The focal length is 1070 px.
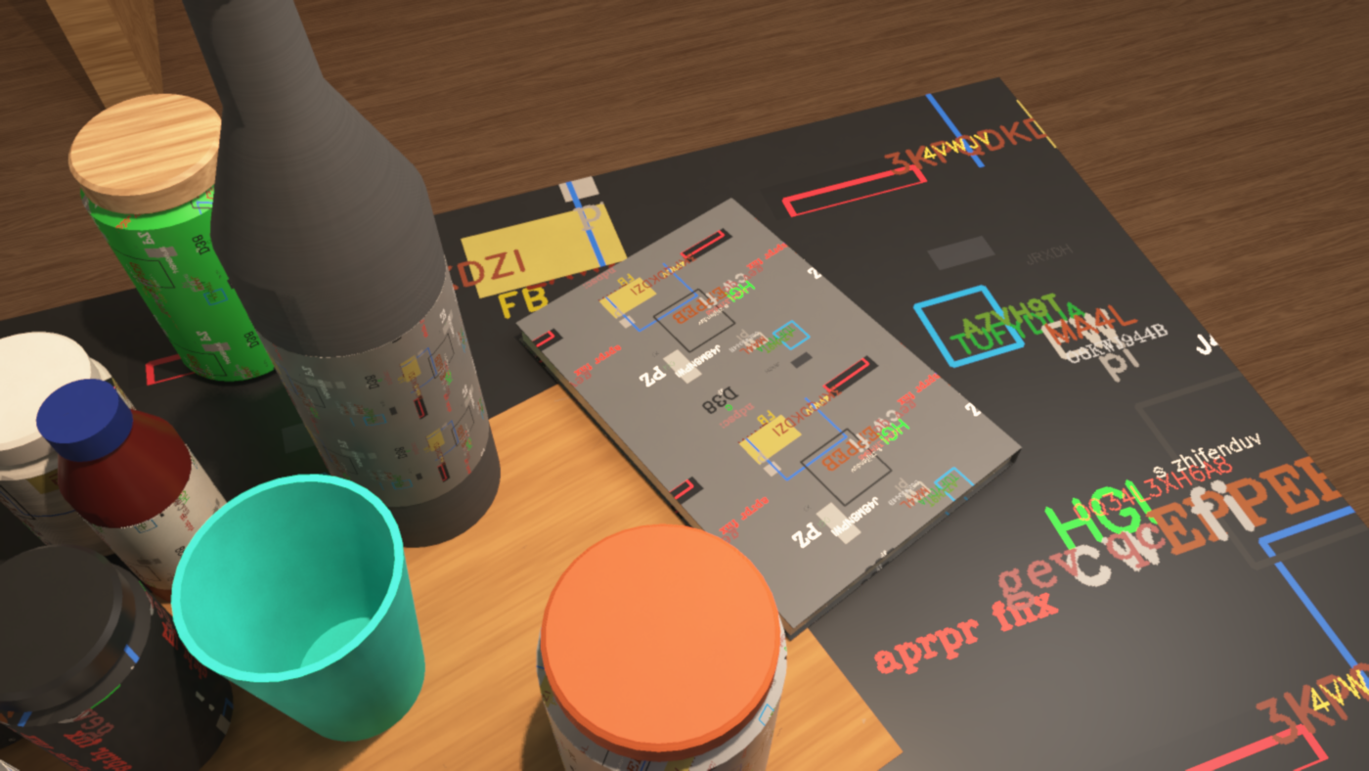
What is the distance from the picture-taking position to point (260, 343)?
1.794 ft

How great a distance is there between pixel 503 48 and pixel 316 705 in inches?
64.22

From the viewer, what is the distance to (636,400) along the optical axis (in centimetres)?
54.1

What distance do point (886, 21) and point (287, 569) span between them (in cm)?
171.2

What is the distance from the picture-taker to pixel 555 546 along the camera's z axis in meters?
0.509

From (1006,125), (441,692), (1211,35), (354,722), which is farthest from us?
(1211,35)

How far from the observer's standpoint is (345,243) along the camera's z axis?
354 mm

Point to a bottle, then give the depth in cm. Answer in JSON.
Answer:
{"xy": [127, 477], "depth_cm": 42.0}

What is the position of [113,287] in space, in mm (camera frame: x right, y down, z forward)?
(-822, -142, 1540)

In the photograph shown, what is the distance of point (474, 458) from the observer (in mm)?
485

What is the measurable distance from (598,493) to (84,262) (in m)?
1.357

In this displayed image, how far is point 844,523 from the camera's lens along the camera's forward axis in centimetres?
50.0

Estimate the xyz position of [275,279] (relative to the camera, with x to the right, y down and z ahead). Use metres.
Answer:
(-0.136, -0.035, 0.356)

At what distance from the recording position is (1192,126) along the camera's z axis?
1.738 metres

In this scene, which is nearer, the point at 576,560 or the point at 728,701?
the point at 728,701

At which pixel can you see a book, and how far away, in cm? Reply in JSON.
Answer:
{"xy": [768, 407], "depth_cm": 53.8}

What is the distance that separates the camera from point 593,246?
2.047 feet

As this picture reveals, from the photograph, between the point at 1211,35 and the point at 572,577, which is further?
the point at 1211,35

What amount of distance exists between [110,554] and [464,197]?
3.952 ft
